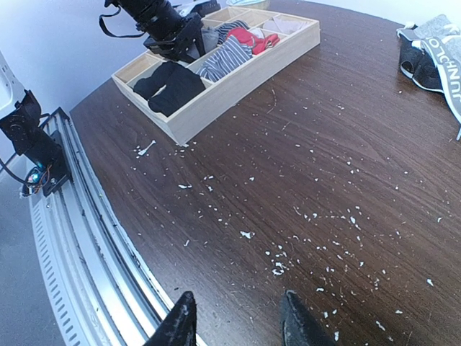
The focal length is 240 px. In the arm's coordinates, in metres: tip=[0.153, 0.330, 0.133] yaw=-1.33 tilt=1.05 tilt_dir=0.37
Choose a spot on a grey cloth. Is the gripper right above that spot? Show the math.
Grey cloth: pixel (233, 54)
Going straight down, the gripper lands at: (270, 313)
Gap right in the image ≈ -0.015 m
Gap up in the image ≈ 0.338 m
Image right, in the arm's axes = (cos(yaw), sin(yaw)) = (cos(-1.33), sin(-1.33)) = (0.238, -0.971)
Image up, in the arm's axes = (-sin(yaw), cos(yaw)) = (0.971, 0.238)
Move = gap right × image right + gap up × image up = -0.015 × (0.238, -0.971) + 0.338 × (0.971, 0.238) = (0.325, 0.095) m
Goal = tip + move = (0.153, 0.330) + (0.325, 0.095) = (0.478, 0.425) m
Length of the move = √(0.325² + 0.095²) = 0.339 m
Lined up (within 0.02 m)? 0.339 ≥ 0.02, so no
